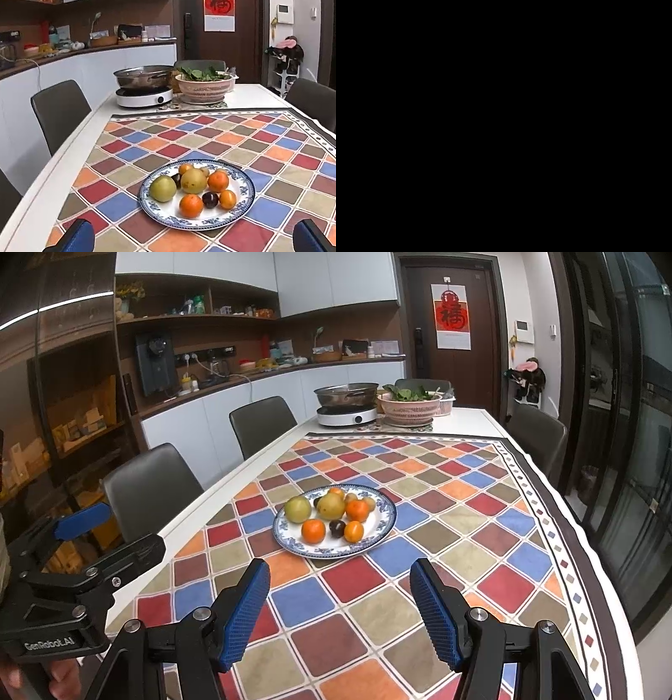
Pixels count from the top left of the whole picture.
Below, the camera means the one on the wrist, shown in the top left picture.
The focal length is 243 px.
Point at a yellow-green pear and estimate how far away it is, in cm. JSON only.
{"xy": [193, 181], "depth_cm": 43.8}
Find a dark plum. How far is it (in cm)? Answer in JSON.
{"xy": [210, 200], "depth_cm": 41.6}
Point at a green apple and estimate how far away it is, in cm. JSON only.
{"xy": [162, 188], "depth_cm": 42.0}
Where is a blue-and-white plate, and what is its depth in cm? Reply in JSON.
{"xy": [238, 214], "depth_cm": 39.1}
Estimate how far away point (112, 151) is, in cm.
63.5
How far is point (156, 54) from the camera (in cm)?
197.4
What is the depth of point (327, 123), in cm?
81.5
